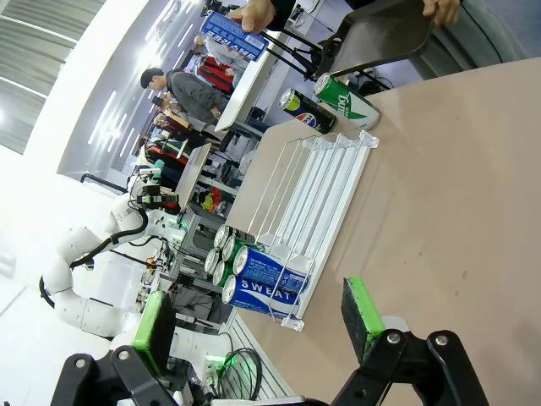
Which object lies further away from the lens, the surface at (87, 255) or the surface at (166, 35)?
the surface at (166, 35)
Quick one: depth of the surface at (122, 312) in millimeters? A rough figure will do.
about 929 millimetres
I'm wondering how far the surface at (180, 382) is from the surface at (166, 35). In millimeters, please. A rough figure will do.
about 5287 millimetres
Find the distance between the surface at (44, 135) and the camera. In millimeters, please. A rough figure will do.
about 3006 millimetres
How far is the surface at (308, 362) from me, looking through this camera in millimeters? A rough figure will do.
about 472 millimetres
Quick one: how much further out is the surface at (135, 126) than the surface at (180, 382) in millimeters? A rough figure will do.
about 4688 millimetres
I want to know how far the surface at (44, 135) is from the surface at (122, 312). In millimeters, please. A rough figure will do.
about 3347 millimetres
